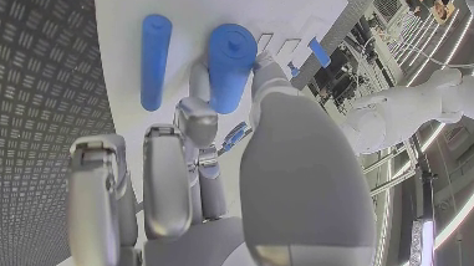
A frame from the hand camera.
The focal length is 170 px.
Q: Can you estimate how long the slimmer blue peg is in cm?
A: Estimated 4.7 centimeters.
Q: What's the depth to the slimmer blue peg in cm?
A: The slimmer blue peg sits about 7.4 centimeters away.
